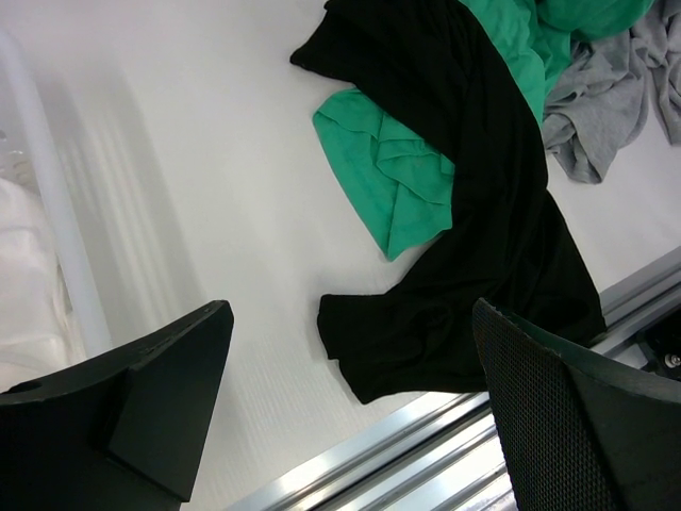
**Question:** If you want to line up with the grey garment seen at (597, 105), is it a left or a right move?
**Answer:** To grasp the grey garment seen at (597, 105), the jaws have to slide right.

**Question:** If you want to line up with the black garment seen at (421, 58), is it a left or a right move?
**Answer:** To grasp the black garment seen at (421, 58), the jaws have to slide right.

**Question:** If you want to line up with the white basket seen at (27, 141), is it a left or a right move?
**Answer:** To grasp the white basket, the jaws have to slide left.

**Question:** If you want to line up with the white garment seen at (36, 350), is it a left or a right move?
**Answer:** To grasp the white garment seen at (36, 350), the jaws have to slide left.

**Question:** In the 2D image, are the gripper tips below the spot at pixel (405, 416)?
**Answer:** No.

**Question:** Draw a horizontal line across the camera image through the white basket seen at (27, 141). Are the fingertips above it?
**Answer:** No.

